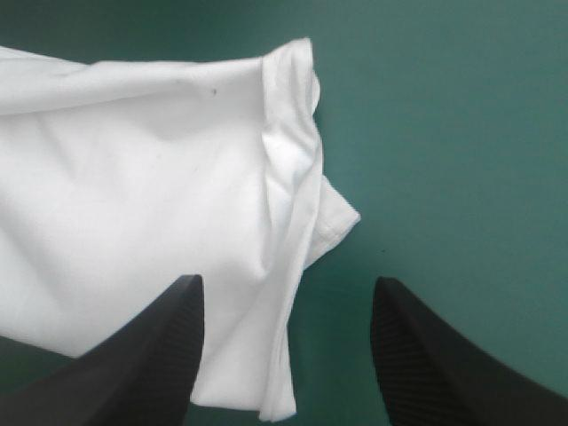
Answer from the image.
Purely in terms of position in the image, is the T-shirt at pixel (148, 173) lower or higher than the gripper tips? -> The T-shirt at pixel (148, 173) is higher in the image.
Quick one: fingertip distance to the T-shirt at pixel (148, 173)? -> About 15.4 cm straight-line.
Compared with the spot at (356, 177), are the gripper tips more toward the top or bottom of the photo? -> The gripper tips are closer to the bottom edge than the spot at (356, 177).
